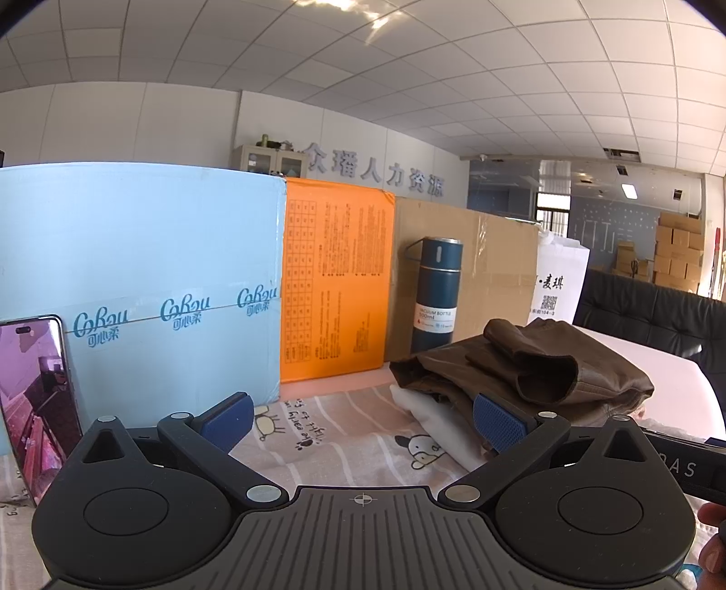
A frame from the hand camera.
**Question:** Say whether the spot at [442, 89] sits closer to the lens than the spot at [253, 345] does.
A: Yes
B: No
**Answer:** B

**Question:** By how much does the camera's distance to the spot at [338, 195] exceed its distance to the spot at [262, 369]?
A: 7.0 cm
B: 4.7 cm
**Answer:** A

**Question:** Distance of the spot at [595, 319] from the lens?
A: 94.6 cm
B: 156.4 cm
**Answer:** B

